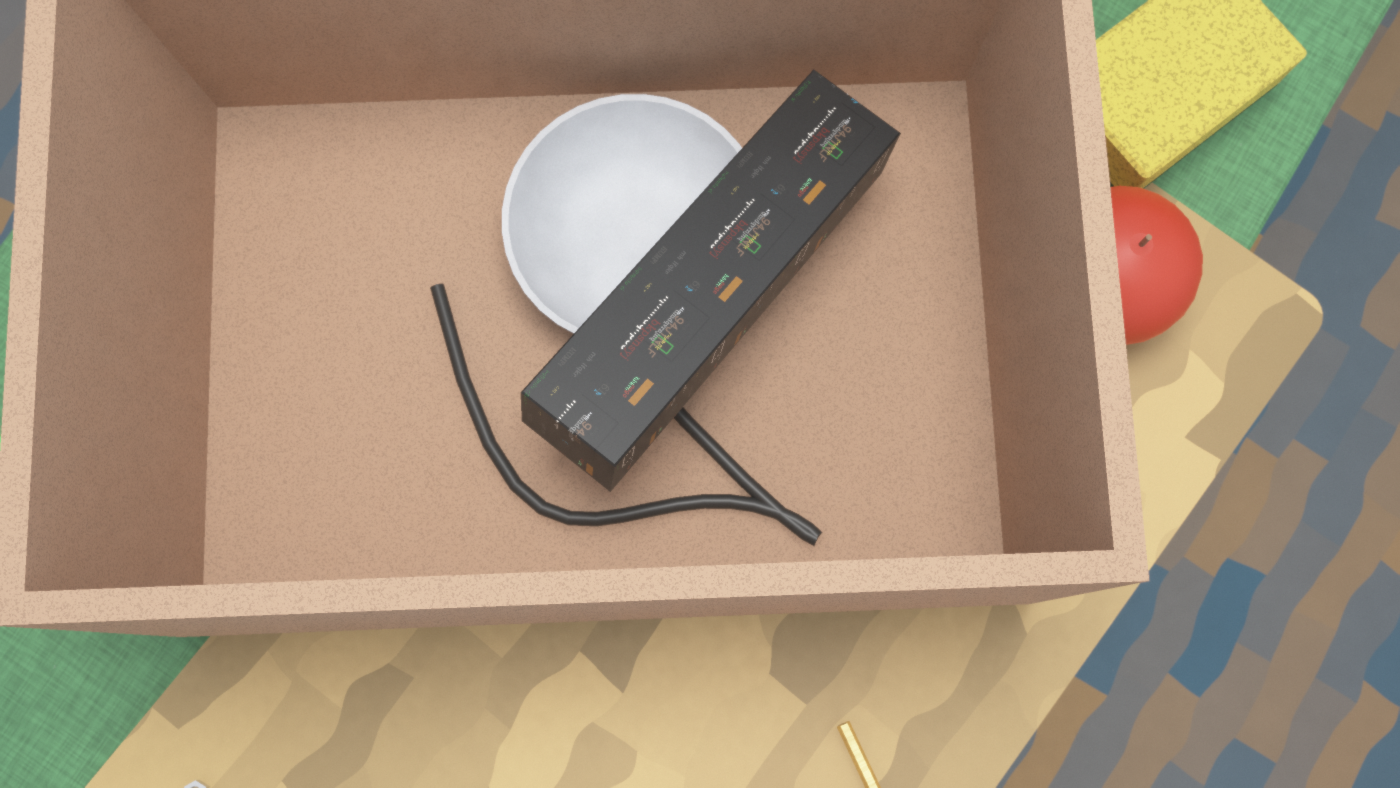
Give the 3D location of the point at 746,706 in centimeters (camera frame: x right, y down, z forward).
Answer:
(2.1, 13.8, 61.7)

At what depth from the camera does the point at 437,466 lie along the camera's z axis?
24.99 inches

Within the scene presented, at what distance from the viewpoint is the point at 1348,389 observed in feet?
4.605

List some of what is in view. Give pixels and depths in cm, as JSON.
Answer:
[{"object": "sponge", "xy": [1184, 78], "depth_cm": 63.4}]

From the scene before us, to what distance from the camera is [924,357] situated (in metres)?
0.644

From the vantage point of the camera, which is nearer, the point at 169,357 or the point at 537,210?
the point at 169,357

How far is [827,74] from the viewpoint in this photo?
25.89 inches

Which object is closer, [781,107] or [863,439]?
[781,107]

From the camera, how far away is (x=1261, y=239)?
1.434 m

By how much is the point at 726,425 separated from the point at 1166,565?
87.0cm

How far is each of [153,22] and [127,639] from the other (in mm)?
270

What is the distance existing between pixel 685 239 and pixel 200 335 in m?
0.232

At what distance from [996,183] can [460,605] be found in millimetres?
307

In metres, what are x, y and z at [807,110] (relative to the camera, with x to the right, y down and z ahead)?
(0.046, -0.121, 0.598)

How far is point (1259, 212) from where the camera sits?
664 mm

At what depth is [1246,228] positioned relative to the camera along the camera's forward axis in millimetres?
662

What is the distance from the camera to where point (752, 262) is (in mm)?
571
